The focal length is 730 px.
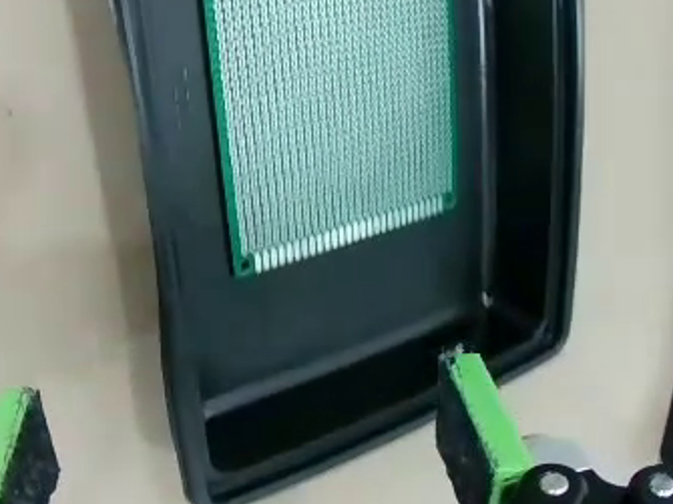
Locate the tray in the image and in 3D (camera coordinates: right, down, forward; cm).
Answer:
[523, 79], at (5.6, -5.0, 20.8)

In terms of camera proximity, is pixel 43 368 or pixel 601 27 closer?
pixel 43 368

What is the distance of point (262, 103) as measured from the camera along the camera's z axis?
181mm

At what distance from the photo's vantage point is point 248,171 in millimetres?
184

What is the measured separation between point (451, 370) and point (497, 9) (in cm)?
12.1

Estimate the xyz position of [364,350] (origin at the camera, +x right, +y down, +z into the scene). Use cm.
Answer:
(0.9, 3.1, 22.7)

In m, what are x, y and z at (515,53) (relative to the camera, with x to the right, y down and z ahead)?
(0.054, -0.058, 0.206)

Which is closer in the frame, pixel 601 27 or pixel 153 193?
pixel 153 193

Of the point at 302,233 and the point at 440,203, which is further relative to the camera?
the point at 440,203

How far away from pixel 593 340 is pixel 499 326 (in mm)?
90

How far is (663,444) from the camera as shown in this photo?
1.287ft

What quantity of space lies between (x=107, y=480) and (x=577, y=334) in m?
0.198

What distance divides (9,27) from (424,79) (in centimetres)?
11.6

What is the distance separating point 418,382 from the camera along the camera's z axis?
220 mm

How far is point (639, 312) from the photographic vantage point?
12.76 inches

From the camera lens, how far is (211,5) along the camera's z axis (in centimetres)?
16.4

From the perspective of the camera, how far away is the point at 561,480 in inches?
4.01

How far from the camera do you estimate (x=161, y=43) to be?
0.525 feet
